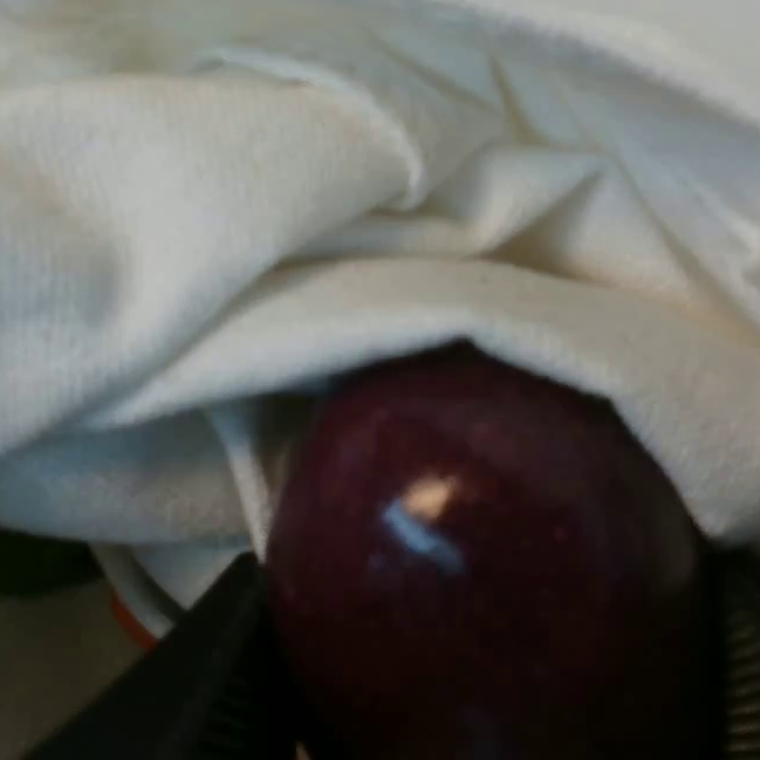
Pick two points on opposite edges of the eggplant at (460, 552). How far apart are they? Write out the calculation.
Actual size ≈ 4.1 cm
Opposite edges: (267, 552), (706, 552)
Size in pixels = 706 - 267 = 439 px
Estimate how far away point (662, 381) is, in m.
0.098
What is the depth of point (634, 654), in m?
0.091
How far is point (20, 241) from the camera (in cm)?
9.6
